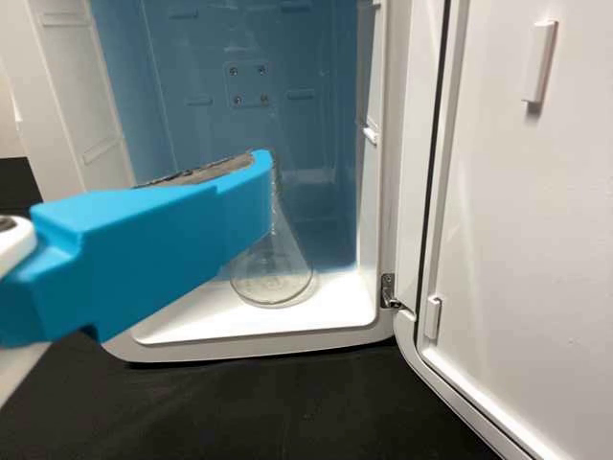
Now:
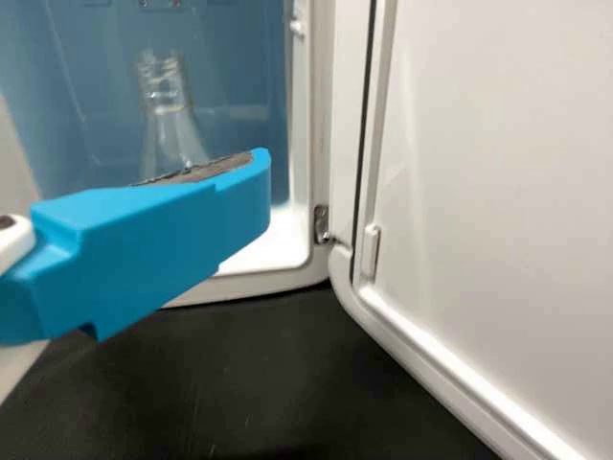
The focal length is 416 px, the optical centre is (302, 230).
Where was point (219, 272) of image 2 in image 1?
[297, 328]
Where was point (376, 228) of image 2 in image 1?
[438, 299]
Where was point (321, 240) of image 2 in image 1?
[388, 303]
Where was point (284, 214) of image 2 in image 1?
[351, 275]
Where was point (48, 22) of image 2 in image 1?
[163, 118]
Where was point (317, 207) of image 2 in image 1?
[384, 274]
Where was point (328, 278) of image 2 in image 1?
[393, 337]
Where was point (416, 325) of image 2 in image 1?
[477, 387]
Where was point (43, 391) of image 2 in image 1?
[157, 426]
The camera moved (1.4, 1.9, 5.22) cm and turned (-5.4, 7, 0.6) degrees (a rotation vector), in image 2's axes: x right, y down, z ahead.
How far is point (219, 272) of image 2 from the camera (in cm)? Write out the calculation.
In image 1: (297, 328)
Lens distortion: small
Corrected for the turn = (297, 328) rotated by (5.4, -7, -0.6) degrees = (247, 288)
Disparity in x = 247 - 219 = 28 px
Pixels from centre = 247 - 302 = -55 px
Depth = (focal length × move right - pixels from centre × move ahead) / disparity = (416 × 1.4 - (-55) × 5.22) / 28 = (582.4 - (-287.1)) / 28 = 869.5 / 28 = 31.1 cm
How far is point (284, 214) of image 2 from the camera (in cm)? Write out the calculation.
In image 1: (351, 275)
Lens distortion: small
Corrected for the turn = (351, 275) rotated by (5.4, -7, -0.6) degrees = (300, 235)
Disparity in y = 235 - 214 = 21 px
Pixels from centre = 235 - 230 = 5 px
Depth = (focal length × move down - pixels from centre × move ahead) / disparity = (416 × 1.9 - 5 × 5.22) / 21 = (790.4 - 26.1) / 21 = 764.3 / 21 = 36.4 cm
